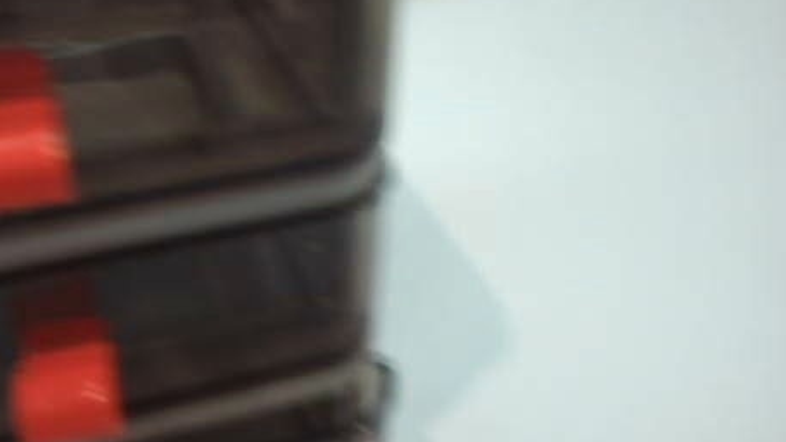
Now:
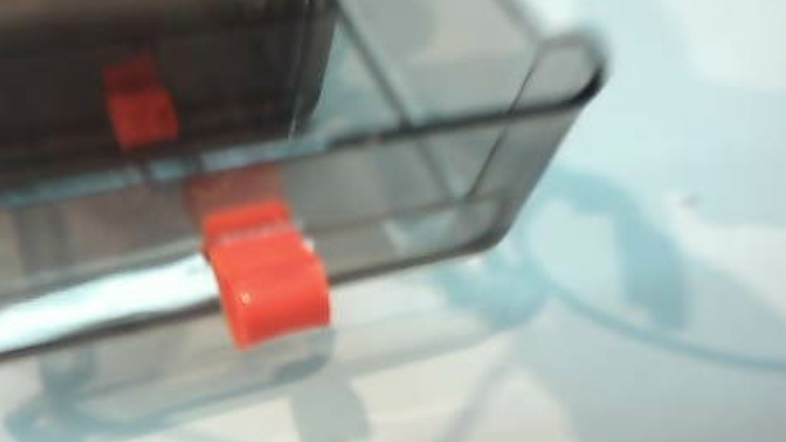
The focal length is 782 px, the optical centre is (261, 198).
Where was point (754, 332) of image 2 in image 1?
out of view
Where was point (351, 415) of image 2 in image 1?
out of view
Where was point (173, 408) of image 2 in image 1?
out of view
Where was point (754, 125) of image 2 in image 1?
out of view
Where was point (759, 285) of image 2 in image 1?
out of view
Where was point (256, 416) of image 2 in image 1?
out of view
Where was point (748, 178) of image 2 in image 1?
out of view
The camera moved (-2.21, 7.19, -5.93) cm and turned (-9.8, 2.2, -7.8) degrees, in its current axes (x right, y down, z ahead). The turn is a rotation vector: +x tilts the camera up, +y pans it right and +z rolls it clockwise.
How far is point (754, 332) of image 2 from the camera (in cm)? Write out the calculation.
Match in image 1: out of view, so can't triangulate
Depth ≈ 22.9 cm
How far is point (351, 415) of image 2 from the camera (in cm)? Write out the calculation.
Match in image 1: out of view, so can't triangulate
Depth ≈ 19.7 cm
